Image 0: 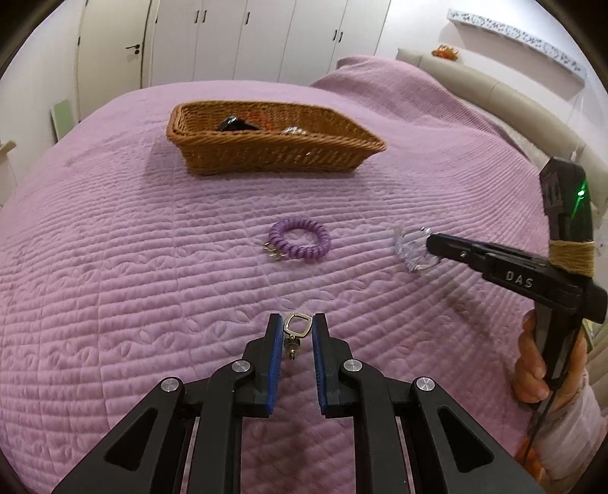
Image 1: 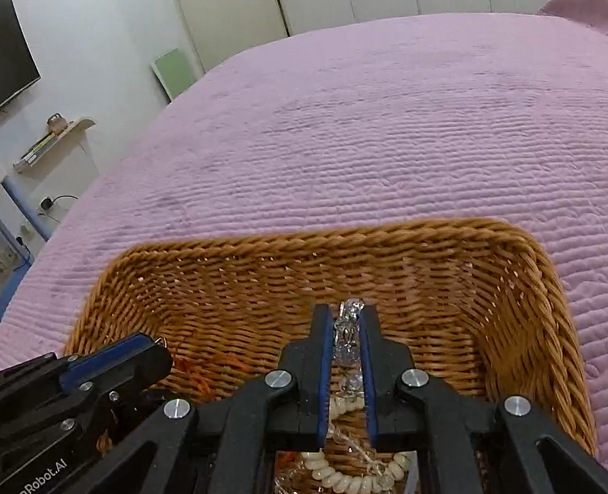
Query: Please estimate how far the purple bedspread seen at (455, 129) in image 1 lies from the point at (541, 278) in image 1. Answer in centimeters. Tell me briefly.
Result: Roughly 26.3 cm.
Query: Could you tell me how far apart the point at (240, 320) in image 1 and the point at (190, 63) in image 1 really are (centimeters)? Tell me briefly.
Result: Roughly 273.0 cm.
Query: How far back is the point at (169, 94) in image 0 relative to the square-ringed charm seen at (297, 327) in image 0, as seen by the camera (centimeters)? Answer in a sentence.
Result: The gap is 47.6 cm.
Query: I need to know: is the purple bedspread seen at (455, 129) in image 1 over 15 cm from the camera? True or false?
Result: true
